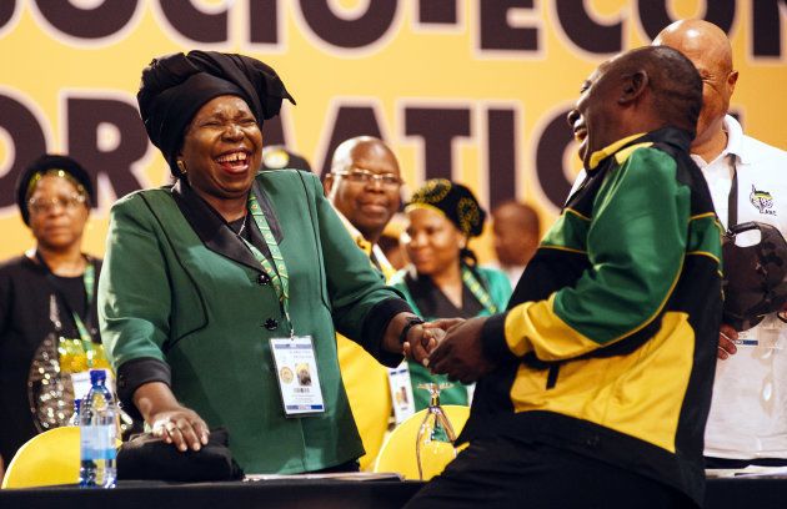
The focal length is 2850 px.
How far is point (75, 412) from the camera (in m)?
10.784
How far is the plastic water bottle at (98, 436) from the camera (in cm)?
605.6
